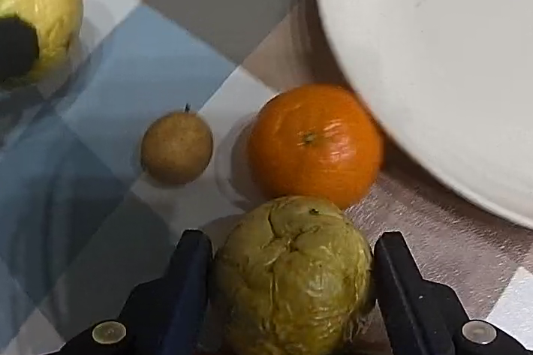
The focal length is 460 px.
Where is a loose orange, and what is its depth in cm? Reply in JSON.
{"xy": [316, 142], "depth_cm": 13.2}
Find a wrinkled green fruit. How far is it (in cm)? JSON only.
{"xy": [291, 283], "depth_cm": 9.8}
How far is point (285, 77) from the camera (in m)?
0.181
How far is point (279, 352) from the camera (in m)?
0.098
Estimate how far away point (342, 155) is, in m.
0.133
